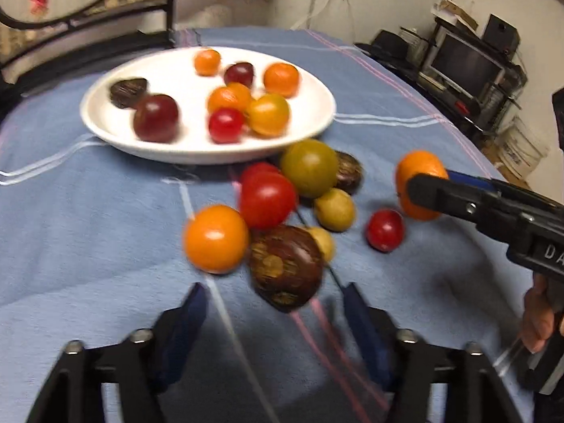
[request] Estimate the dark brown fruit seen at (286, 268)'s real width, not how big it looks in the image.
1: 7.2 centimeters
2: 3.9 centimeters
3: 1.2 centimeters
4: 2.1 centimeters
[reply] 2: 3.9 centimeters
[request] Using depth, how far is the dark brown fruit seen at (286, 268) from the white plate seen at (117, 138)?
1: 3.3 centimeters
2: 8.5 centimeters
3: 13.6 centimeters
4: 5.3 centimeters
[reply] 3: 13.6 centimeters
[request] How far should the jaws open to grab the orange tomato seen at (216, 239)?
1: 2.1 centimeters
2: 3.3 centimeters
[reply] 2: 3.3 centimeters
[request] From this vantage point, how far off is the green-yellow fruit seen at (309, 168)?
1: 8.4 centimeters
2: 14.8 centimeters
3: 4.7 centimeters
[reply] 2: 14.8 centimeters
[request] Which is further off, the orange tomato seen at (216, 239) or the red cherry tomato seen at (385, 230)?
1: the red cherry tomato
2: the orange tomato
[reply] 1: the red cherry tomato
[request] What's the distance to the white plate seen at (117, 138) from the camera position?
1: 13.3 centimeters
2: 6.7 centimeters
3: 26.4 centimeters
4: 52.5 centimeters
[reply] 1: 13.3 centimeters
